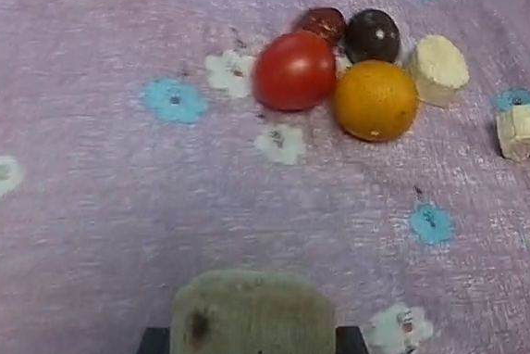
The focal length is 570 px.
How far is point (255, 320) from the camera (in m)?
0.098
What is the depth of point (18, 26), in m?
0.214
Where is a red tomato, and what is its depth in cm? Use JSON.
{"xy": [295, 65], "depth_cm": 19.9}
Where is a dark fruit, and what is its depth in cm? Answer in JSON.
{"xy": [373, 35], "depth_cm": 22.5}
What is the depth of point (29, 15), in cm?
21.8
